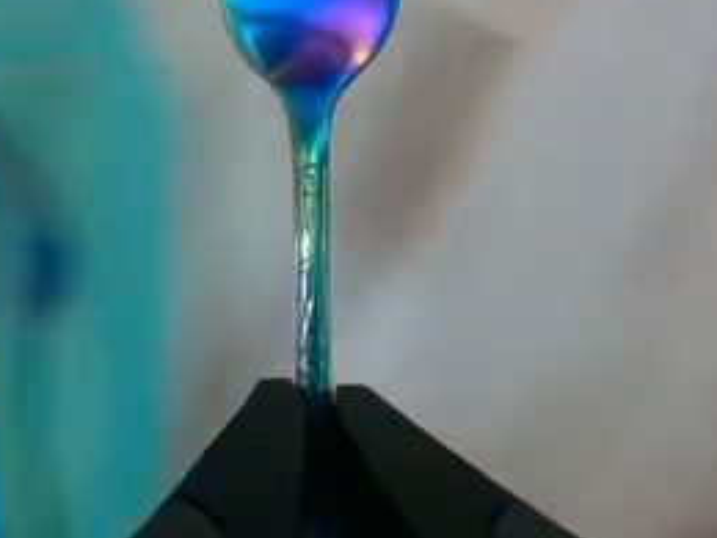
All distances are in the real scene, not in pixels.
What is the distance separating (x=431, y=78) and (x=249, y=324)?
0.08m

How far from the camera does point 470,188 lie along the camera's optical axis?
0.24 m

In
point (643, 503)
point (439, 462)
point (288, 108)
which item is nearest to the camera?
point (439, 462)

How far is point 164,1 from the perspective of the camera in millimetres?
249

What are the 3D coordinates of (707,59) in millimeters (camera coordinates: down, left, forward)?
(-53, -86, 237)

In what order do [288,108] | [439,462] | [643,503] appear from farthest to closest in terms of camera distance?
[643,503], [288,108], [439,462]

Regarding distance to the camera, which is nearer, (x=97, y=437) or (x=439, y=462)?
(x=439, y=462)

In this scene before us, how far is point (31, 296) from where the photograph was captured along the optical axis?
0.24m

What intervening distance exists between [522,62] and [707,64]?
0.04 meters

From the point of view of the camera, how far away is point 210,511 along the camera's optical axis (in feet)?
0.23

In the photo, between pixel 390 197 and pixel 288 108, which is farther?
pixel 390 197

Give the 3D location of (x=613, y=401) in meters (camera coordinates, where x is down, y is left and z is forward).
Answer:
(0.033, -0.062, 0.230)

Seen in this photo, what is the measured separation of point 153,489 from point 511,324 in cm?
10.3

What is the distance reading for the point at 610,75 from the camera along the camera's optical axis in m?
0.24

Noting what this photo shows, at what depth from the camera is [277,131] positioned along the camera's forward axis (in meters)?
0.24

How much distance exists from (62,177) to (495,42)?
0.403 feet

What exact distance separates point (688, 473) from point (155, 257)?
145 mm

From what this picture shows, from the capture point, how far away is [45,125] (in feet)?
0.80

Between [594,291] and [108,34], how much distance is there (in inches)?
5.71

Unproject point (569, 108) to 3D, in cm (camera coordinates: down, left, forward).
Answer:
(-4.1, -5.3, 23.8)

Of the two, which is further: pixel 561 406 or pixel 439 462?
pixel 561 406

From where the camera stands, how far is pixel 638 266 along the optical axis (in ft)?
0.77

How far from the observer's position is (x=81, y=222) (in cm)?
24.0
